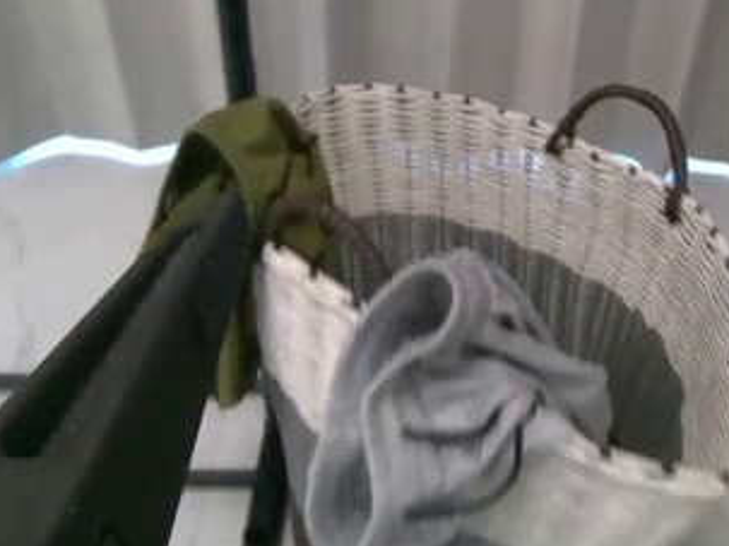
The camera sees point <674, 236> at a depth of 61.2cm.
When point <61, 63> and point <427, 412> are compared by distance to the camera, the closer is point <427, 412>.
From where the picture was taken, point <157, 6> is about 134.5cm away.
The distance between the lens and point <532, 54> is 134.2cm.
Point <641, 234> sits 65.2cm from the camera.
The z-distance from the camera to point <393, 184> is 81.6cm.
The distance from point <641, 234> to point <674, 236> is 4.2cm.
